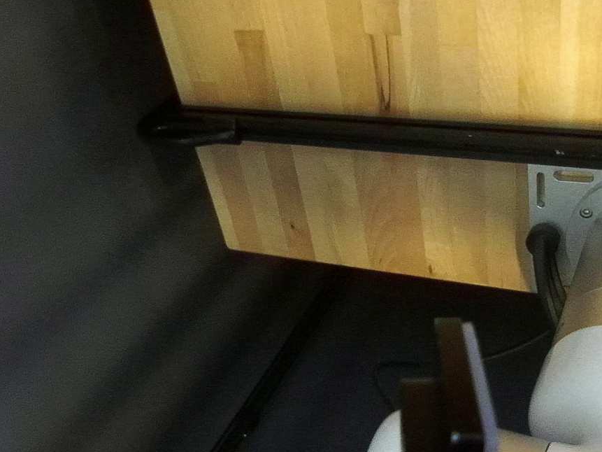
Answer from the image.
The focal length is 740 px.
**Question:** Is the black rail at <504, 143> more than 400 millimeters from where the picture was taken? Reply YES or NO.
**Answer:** YES

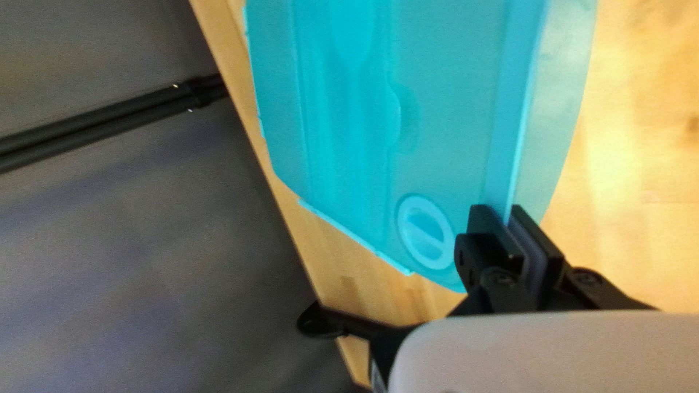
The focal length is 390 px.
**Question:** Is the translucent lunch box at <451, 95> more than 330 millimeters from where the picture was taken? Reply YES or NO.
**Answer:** NO

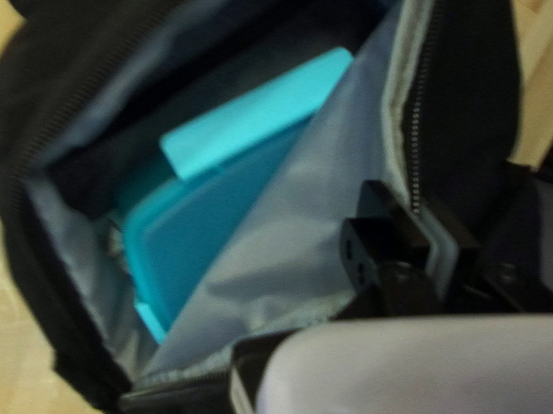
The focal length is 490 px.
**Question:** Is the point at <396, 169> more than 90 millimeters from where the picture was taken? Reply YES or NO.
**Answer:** YES

